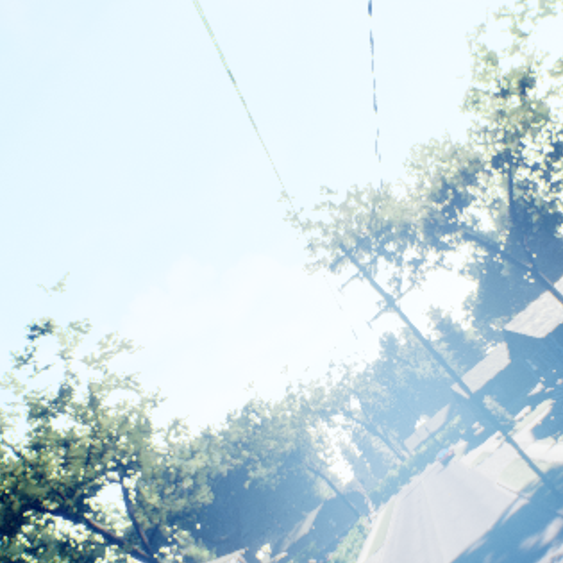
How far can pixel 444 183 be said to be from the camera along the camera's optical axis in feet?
96.8

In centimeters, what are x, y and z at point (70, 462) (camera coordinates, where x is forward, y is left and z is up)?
(2926, 1021, -915)

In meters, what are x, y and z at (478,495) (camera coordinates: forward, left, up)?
(29.92, -11.22, -12.22)

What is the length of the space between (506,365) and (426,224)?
3563cm

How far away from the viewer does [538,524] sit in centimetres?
1712

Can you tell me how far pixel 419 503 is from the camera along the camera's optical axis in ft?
162

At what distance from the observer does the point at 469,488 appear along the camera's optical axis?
34592 millimetres

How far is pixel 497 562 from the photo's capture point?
55.3ft

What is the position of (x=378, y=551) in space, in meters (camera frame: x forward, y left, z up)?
(40.80, -7.44, -20.73)

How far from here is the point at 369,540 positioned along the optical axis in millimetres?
52131

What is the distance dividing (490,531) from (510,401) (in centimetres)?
4148

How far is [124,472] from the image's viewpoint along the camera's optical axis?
34.6 meters

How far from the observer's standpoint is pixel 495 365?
199 ft

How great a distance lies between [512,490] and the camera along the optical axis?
2422 cm
